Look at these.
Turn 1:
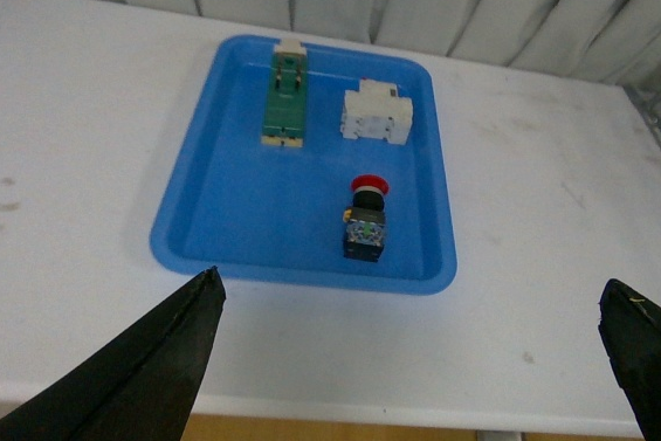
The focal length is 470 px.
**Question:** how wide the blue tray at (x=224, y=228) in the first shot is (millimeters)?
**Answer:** 253 millimetres

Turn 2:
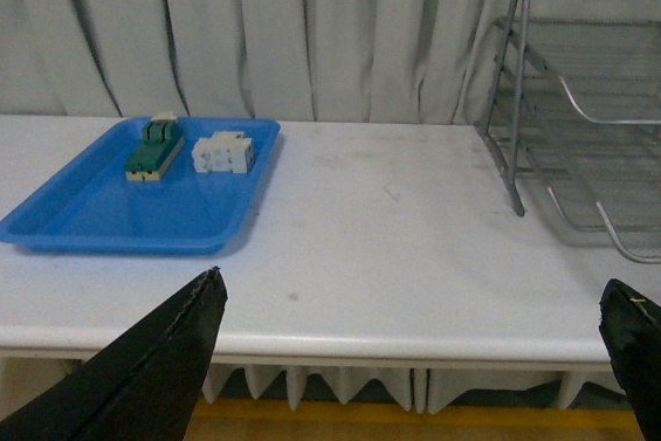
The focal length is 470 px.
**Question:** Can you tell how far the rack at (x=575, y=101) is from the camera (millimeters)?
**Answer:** 460 millimetres

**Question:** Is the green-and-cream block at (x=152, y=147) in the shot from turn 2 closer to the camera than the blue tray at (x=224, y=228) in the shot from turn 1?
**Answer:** no

